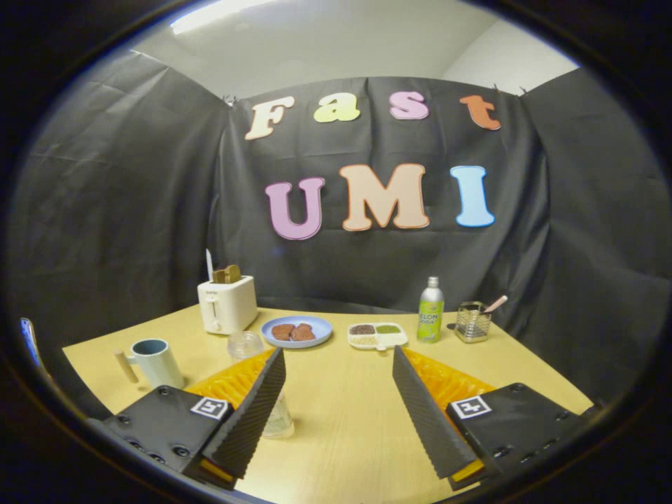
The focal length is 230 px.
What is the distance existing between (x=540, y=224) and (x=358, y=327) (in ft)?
2.619

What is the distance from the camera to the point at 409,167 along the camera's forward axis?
0.868 meters

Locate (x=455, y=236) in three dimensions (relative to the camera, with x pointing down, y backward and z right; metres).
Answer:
(-0.075, -0.808, 0.463)

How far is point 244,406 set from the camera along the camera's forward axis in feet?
0.226

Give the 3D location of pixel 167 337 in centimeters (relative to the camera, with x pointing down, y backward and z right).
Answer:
(28.9, -51.0, -51.9)

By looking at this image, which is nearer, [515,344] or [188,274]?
[515,344]

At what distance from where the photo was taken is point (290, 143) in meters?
1.061

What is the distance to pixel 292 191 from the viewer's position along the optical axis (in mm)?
1046

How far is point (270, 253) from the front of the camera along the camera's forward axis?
1.081m

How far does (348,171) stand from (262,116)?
0.784 meters

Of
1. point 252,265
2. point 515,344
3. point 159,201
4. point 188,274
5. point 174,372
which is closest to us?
point 174,372

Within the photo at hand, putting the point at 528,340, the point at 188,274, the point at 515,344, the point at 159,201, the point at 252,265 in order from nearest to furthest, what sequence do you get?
the point at 515,344
the point at 528,340
the point at 159,201
the point at 188,274
the point at 252,265

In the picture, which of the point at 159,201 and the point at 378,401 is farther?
the point at 159,201

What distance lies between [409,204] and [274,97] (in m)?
1.195

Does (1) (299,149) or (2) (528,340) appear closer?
(2) (528,340)

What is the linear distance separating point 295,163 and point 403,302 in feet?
2.917

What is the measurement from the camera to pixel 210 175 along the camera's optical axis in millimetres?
1122

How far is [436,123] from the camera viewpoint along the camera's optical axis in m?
0.822

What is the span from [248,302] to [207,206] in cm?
76.8

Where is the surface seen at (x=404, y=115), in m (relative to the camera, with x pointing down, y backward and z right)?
(-0.755, -0.874, 0.314)

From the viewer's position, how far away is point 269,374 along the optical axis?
10.6 centimetres

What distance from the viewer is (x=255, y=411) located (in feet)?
0.241

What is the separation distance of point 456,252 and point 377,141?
655 millimetres
